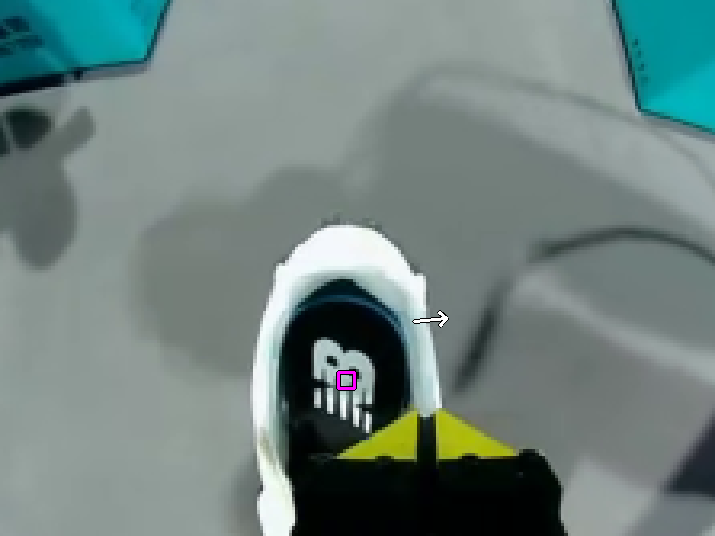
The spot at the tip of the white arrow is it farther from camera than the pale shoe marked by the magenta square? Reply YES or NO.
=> YES
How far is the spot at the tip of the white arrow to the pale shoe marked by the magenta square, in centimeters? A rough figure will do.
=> About 10 cm
